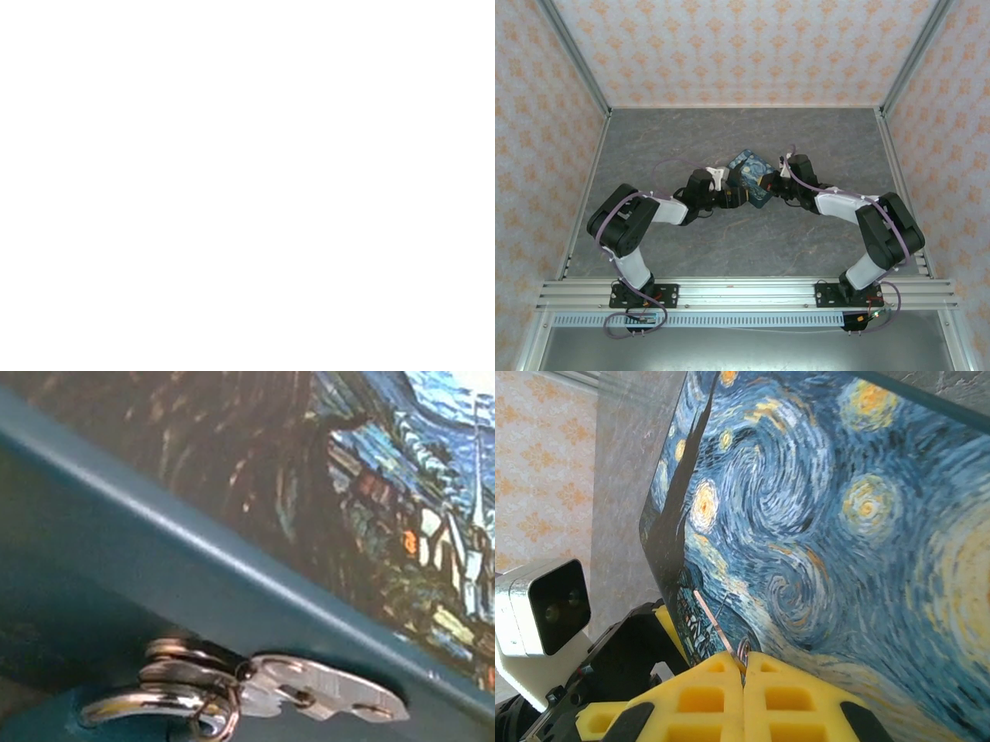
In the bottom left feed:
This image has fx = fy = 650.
From where the picture was taken, the spot at pixel <300, 517> is about 6.2 cm away.
The spot at pixel <387, 376> is at a depth of 7.9 cm.
Ranking the spot at pixel <7, 708> and the padlock at <94, 739> by depth, the farther comes out as the spot at pixel <7, 708>.
From the look of it, the spot at pixel <67, 665> is 9.7 cm from the camera.
Going straight from the spot at pixel <300, 517> to the padlock at <94, 739> covers 4.7 cm.
From where the picture was taken, the spot at pixel <25, 544> is about 5.8 cm away.
